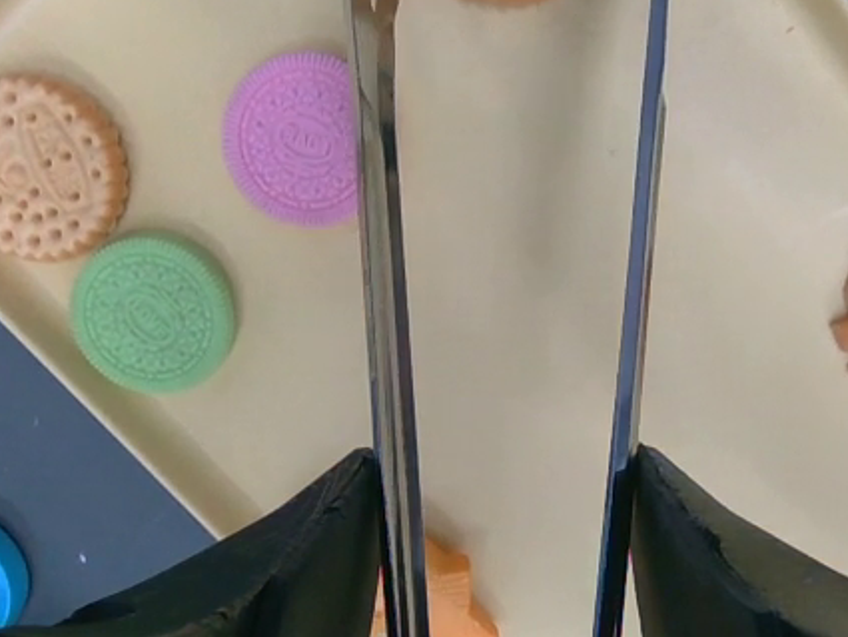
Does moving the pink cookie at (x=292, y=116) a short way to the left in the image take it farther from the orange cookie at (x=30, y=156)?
No.
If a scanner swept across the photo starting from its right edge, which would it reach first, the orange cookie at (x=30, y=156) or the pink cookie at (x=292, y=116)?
The pink cookie.
